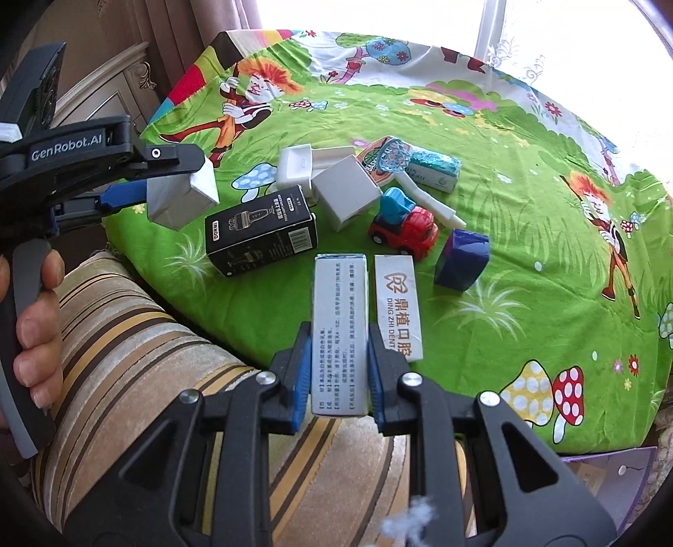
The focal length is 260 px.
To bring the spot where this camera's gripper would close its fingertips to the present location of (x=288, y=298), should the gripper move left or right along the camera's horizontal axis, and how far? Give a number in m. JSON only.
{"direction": "left", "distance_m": 0.041}

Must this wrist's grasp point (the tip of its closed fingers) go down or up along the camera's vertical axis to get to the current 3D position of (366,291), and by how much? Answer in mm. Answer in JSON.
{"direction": "up", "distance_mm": 23}

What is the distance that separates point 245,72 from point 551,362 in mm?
564

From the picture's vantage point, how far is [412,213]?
0.636 ft

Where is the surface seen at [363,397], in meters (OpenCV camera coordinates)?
(0.009, 0.055, 0.094)

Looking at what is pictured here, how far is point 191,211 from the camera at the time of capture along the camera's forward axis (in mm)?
151

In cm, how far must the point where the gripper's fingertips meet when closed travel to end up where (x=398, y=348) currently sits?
5.2

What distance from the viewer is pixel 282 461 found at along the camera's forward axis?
0.10 meters

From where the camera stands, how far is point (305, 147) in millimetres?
250

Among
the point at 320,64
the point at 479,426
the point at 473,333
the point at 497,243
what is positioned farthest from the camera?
the point at 320,64

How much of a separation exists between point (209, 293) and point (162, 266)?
2.65 inches

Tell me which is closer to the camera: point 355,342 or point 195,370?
point 355,342

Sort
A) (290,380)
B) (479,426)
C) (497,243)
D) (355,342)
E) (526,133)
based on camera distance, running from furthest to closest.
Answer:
(526,133) > (497,243) > (355,342) > (290,380) > (479,426)

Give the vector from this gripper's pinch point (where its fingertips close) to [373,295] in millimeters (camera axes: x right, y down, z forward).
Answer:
(24, -11, 66)

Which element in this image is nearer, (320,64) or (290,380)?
(290,380)

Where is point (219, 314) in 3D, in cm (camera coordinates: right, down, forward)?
(-9.9, 4.4, 19.1)

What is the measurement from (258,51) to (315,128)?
0.773 ft

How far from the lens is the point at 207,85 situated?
29.9 centimetres

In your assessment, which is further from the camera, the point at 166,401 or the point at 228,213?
the point at 228,213

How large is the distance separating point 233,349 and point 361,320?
0.420ft

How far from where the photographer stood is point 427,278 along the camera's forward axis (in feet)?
0.66

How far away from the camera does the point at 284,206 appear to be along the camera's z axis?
189 mm

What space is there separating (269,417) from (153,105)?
794 mm

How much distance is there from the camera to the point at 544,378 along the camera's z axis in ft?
0.49

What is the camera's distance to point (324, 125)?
1.037ft

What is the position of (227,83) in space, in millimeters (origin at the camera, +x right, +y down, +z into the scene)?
(-185, -290, 320)

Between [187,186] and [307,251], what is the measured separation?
0.11 metres
